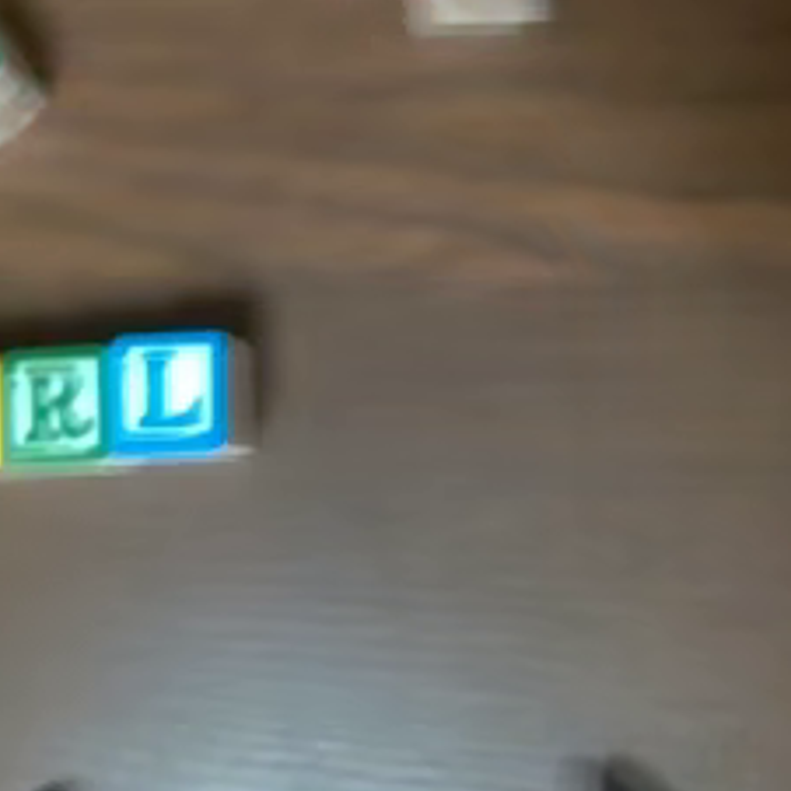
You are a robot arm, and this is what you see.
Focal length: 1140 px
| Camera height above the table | 306 mm |
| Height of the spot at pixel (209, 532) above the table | 0 mm |
